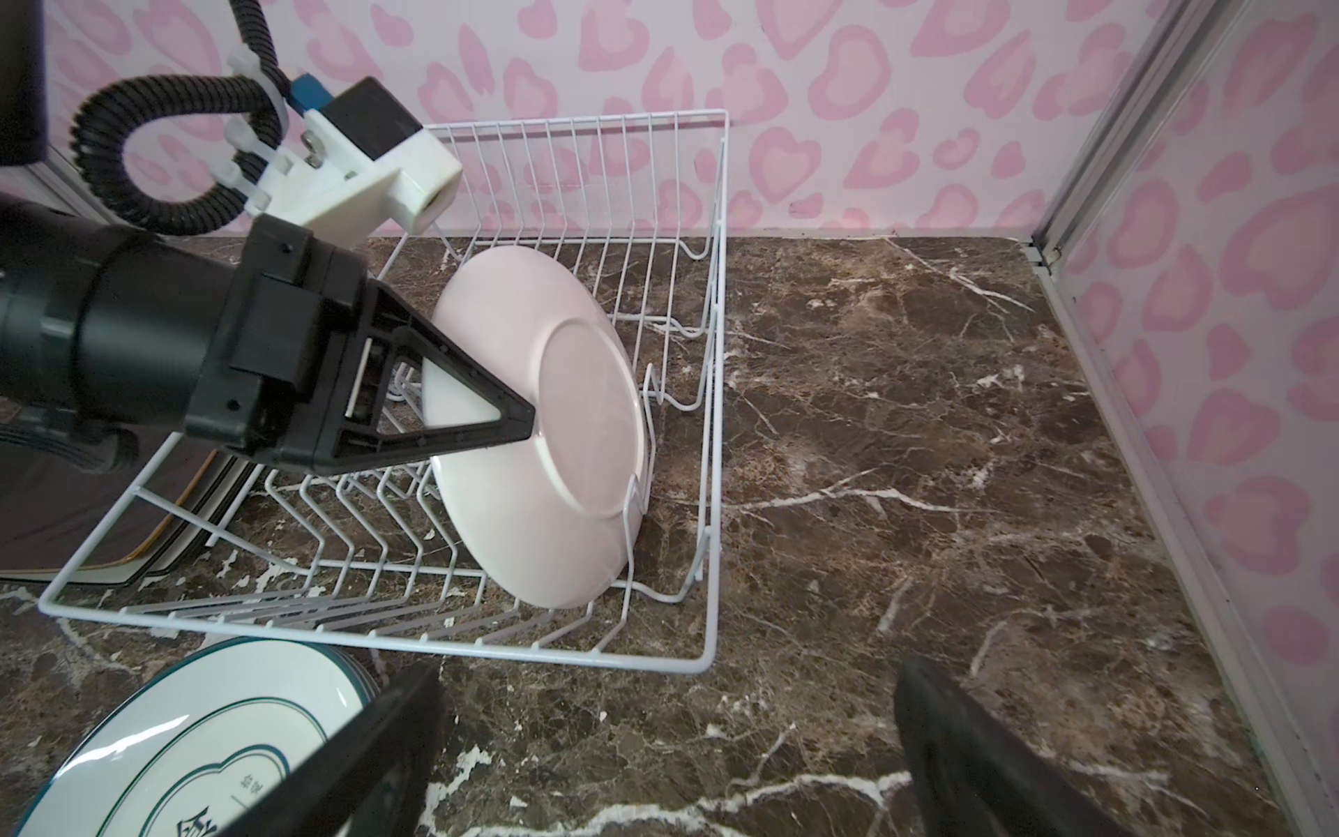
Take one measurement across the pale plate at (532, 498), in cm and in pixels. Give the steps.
Actual size: about 18.9 cm
Edge pixels: (539, 605), (541, 253)
Apparent size = sqrt((541 - 539)^2 + (605 - 253)^2) = 352 px
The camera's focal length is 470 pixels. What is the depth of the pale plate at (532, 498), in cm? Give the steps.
Depth = focal length * actual size / apparent size = 470 * 18.9 / 352 = 25.2 cm
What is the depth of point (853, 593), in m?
0.31
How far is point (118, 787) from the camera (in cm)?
26.9
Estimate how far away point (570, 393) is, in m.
0.27
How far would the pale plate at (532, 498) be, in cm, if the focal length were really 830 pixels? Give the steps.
Depth = focal length * actual size / apparent size = 830 * 18.9 / 352 = 44.6 cm
